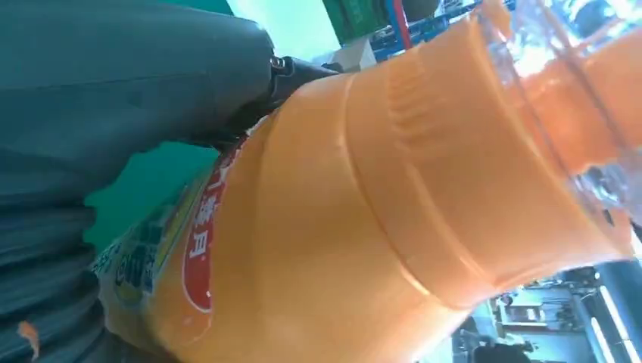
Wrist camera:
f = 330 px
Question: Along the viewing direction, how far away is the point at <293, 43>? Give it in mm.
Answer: 843mm

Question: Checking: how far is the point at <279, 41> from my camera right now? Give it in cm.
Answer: 77cm

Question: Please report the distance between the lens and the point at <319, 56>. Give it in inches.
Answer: 39in

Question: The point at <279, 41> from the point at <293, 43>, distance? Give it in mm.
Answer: 79mm

